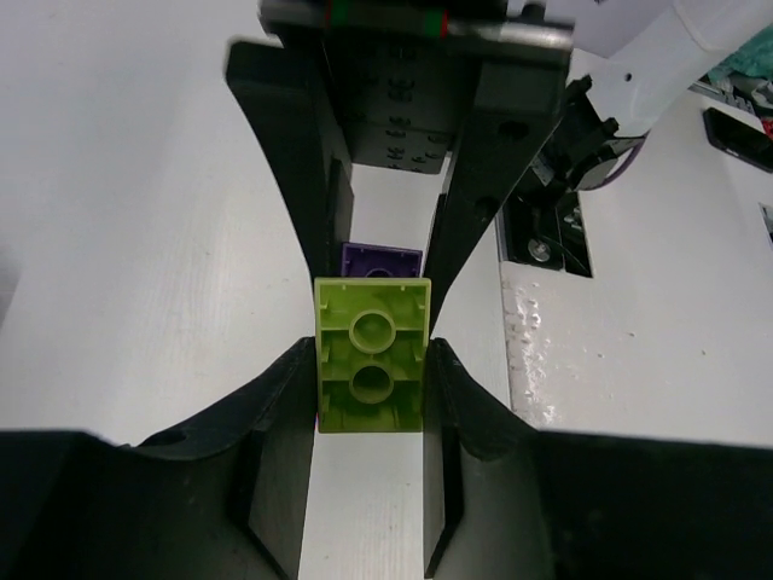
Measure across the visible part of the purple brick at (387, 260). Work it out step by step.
True size ≈ 2.8 cm
Edges: (342, 259), (420, 261)
Size in the image = √((420 - 342)² + (261 - 259)²) = 78 px
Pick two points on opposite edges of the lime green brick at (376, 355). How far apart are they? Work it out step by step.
True size ≈ 2.9 cm
Edges: (318, 355), (424, 355)
Size in the image = 424 - 318 = 106 px
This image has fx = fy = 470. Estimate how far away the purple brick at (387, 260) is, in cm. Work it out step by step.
Depth = focal length × true size / size in the image = 470 × 2.8 / 78 = 16.9 cm
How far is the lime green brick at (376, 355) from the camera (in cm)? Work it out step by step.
Depth = focal length × true size / size in the image = 470 × 2.9 / 106 = 12.9 cm
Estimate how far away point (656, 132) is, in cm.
70.3
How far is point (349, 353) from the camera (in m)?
0.132
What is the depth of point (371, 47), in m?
0.114
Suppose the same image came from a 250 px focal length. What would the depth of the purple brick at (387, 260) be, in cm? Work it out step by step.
Depth = focal length × true size / size in the image = 250 × 2.8 / 78 = 9.0 cm
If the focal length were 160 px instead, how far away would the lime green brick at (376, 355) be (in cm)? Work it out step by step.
Depth = focal length × true size / size in the image = 160 × 2.9 / 106 = 4.4 cm
